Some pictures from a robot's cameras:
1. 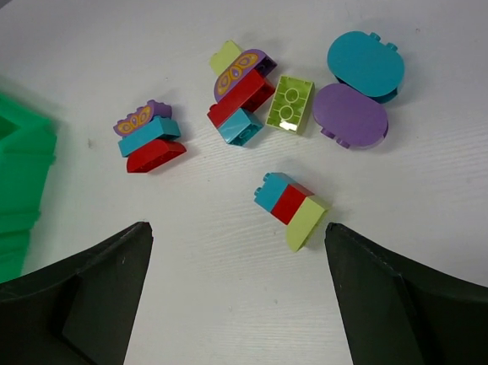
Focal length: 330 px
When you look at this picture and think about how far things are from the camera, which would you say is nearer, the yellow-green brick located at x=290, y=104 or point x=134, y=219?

yellow-green brick located at x=290, y=104

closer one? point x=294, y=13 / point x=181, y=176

point x=294, y=13

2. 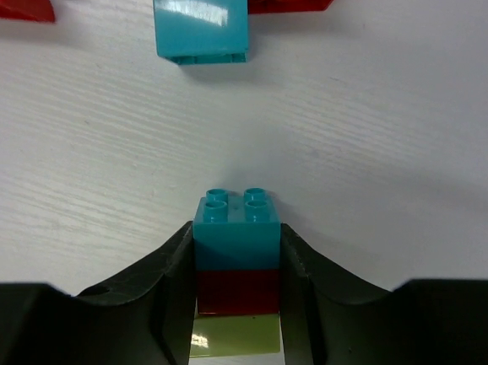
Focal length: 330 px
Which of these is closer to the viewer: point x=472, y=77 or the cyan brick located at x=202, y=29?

cyan brick located at x=202, y=29

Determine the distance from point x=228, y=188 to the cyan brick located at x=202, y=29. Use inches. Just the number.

2.8

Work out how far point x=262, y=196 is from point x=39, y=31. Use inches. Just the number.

4.7

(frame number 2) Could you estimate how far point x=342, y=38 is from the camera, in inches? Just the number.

5.5

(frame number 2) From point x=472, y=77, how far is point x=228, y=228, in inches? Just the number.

4.8

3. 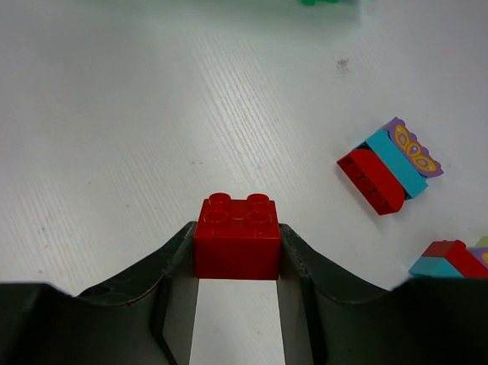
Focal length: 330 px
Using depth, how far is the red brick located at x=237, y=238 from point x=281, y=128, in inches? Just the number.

8.3

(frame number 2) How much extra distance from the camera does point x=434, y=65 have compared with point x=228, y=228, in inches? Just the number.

0.9

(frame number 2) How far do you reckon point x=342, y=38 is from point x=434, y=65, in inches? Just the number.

1.6

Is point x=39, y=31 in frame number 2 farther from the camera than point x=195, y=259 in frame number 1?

no

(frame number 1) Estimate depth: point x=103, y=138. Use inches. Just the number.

16.6

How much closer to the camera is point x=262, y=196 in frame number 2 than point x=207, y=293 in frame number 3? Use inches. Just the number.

5.5

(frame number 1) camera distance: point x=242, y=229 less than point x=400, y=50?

no

